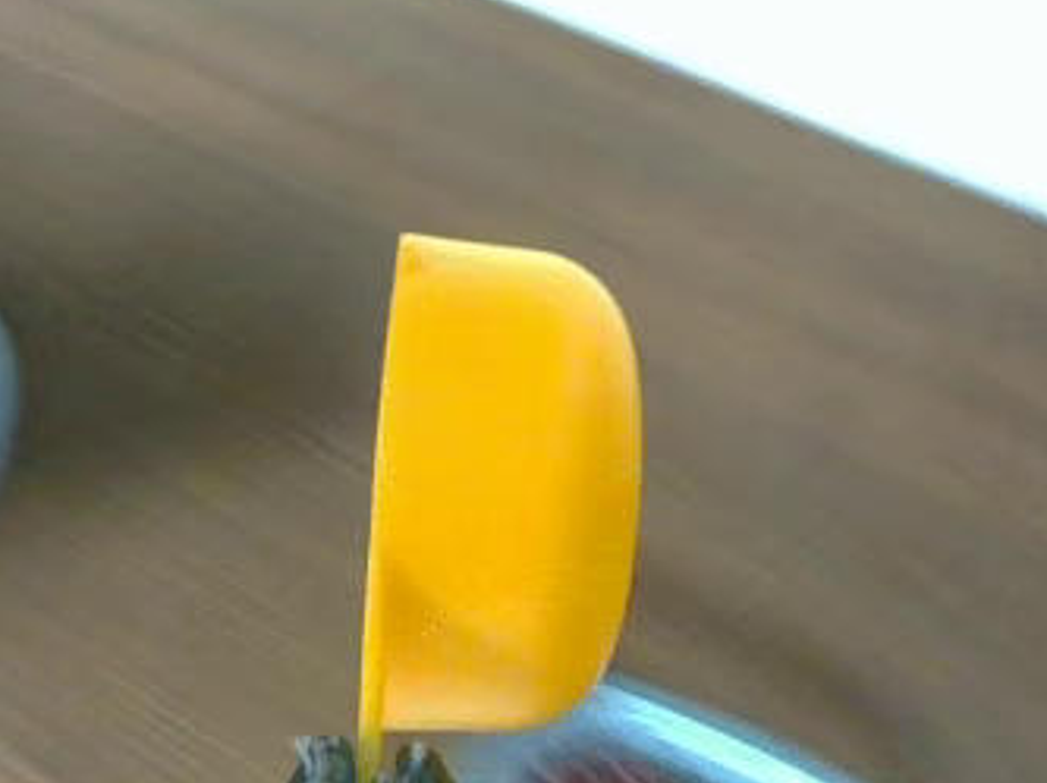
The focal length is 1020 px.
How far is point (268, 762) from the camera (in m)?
0.32
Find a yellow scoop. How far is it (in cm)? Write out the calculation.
Pixel: (504, 526)
Edge pixels: (488, 727), (525, 254)
Apparent size = sqrt((525 - 488)**2 + (727 - 254)**2) = 474 px
Real size ~ 5.2 cm
Distance from the camera = focal length * real size / apparent size = 1020 * 5.2 / 474 = 11.2 cm
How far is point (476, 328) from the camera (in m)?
0.11
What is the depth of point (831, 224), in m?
0.42
